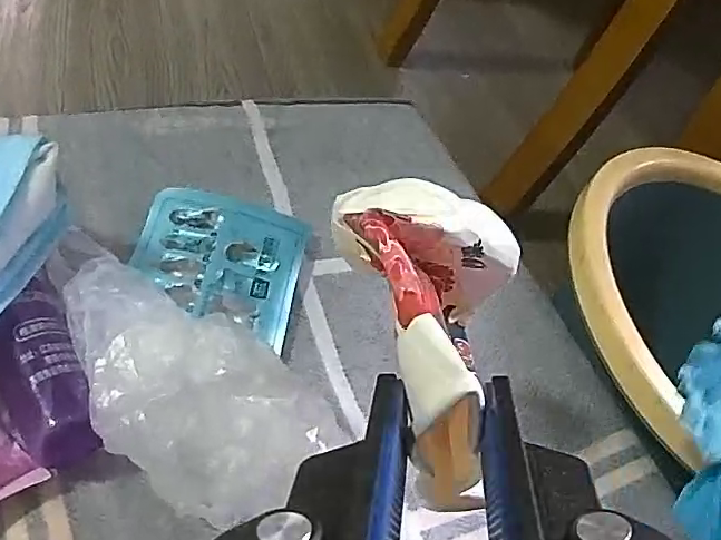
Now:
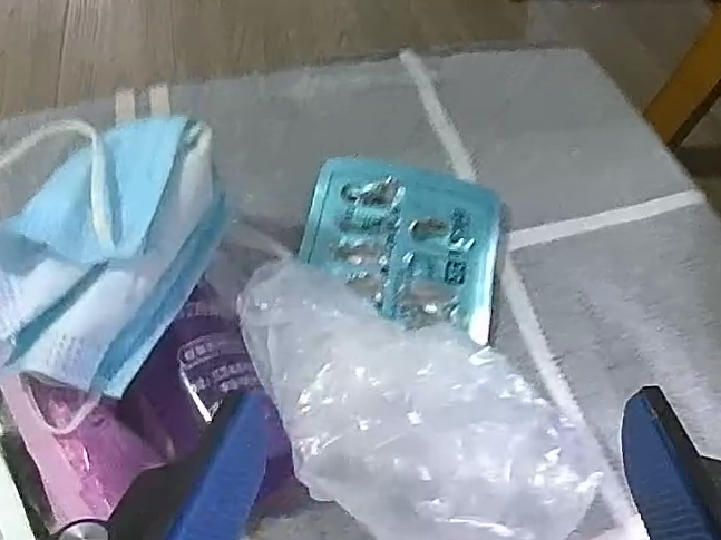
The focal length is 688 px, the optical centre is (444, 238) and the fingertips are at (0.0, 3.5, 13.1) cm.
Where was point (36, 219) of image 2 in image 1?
out of view
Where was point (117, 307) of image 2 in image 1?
out of view
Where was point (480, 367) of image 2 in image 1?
[248, 351]
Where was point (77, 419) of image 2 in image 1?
out of view
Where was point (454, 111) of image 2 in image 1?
[280, 154]
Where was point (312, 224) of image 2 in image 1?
[143, 242]
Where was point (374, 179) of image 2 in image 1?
[200, 207]
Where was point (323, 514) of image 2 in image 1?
[128, 482]
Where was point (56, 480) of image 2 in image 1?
out of view
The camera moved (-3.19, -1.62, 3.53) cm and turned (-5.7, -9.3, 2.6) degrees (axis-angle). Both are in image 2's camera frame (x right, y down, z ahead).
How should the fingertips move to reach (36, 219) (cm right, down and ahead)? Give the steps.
In image 1: out of view, so can't triangulate
Estimated depth ~ 15.6 cm
Right of the camera ~ -10.6 cm
Down from the camera ~ -0.5 cm
Offset = (right, down, depth) - fingertips = (-10.6, -0.5, 15.6) - (0.0, 3.5, 13.1) = (-10.6, -4.0, 2.5) cm
Would the fingertips close on that exact spot? no
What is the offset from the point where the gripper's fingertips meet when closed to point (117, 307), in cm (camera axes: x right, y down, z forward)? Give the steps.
In image 1: out of view, so can't triangulate
Estimated depth ~ 15.9 cm
Right of the camera ~ -8.3 cm
Down from the camera ~ 1.8 cm
Offset = (right, down, depth) - fingertips = (-8.3, 1.8, 15.9) - (0.0, 3.5, 13.1) = (-8.3, -1.7, 2.8) cm
Would the fingertips close on that exact spot? no
